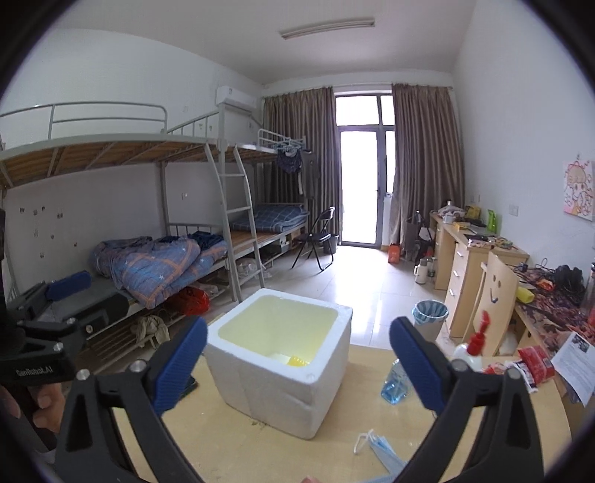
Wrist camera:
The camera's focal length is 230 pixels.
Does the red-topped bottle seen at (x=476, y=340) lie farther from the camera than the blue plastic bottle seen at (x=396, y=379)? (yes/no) no
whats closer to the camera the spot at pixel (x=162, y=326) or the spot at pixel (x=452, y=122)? the spot at pixel (x=162, y=326)
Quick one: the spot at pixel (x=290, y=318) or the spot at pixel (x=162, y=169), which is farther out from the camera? the spot at pixel (x=162, y=169)
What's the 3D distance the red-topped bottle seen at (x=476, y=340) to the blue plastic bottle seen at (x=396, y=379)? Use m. 0.15 meters
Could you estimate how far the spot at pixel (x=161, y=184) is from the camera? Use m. 2.17 meters
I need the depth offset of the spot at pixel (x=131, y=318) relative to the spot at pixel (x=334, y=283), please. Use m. -1.06 meters
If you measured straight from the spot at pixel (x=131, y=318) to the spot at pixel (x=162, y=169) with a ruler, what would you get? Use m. 1.64 meters
